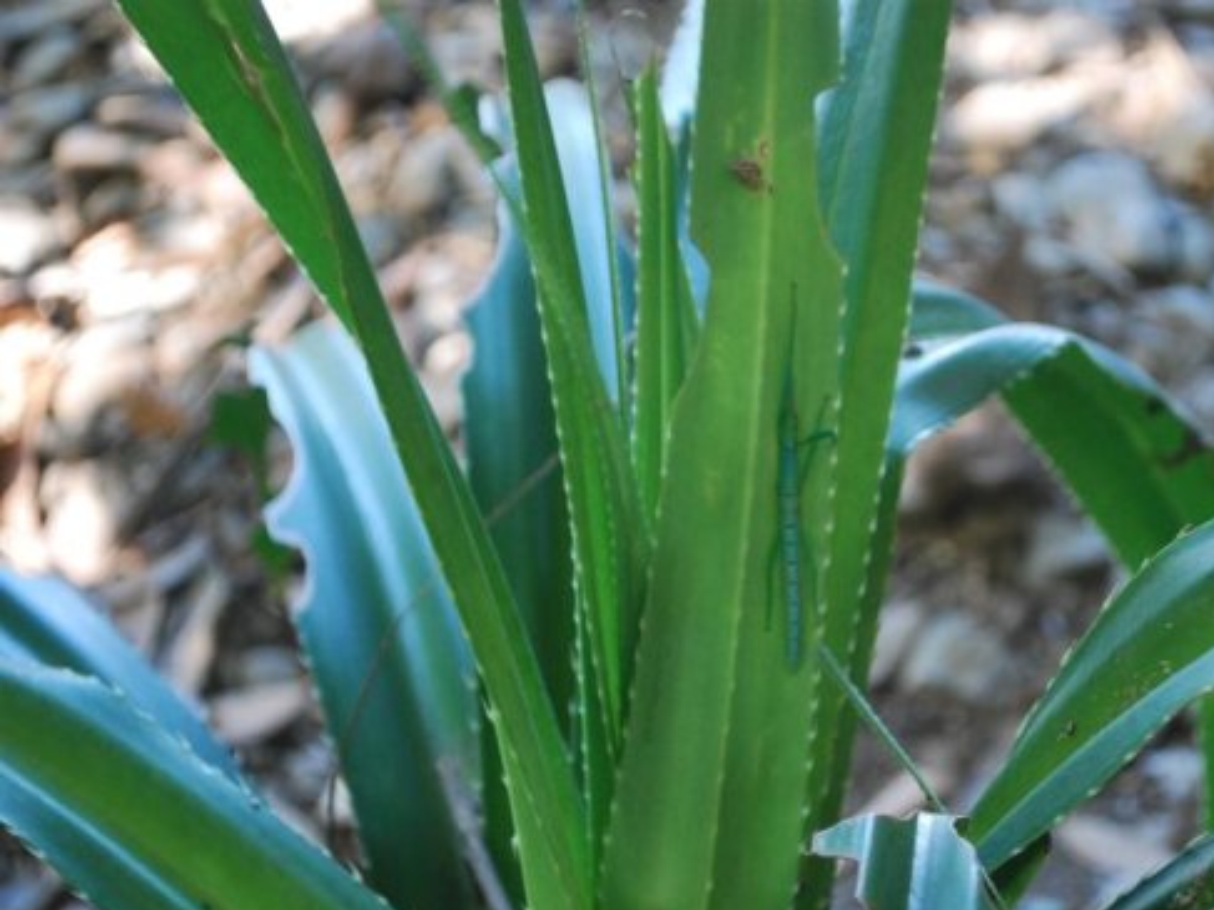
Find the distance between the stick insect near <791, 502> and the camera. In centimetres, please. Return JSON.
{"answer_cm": 100}

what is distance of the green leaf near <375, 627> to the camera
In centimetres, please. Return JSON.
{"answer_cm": 127}

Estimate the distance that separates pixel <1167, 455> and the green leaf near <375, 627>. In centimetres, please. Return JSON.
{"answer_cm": 32}

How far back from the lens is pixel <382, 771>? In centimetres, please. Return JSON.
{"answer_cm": 124}

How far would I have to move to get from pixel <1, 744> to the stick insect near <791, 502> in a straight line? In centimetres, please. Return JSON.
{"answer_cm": 26}

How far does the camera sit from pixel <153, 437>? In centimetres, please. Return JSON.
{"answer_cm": 188}

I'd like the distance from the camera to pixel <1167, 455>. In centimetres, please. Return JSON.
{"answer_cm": 127}

